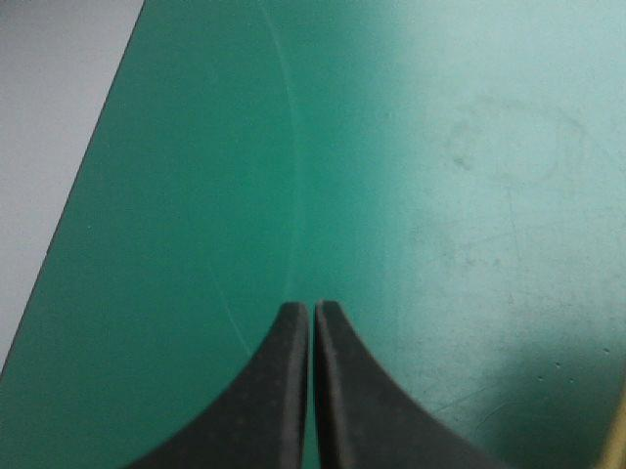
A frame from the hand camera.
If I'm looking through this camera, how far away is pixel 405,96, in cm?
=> Approx. 40.5 cm
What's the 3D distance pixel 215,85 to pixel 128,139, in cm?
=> Approx. 9.3 cm
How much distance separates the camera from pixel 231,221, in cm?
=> Approx. 37.7 cm
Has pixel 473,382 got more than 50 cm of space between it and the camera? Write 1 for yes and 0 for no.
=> 0
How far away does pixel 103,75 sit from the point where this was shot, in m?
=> Approx. 0.485 m
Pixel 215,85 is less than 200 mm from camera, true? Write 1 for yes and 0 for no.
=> 0
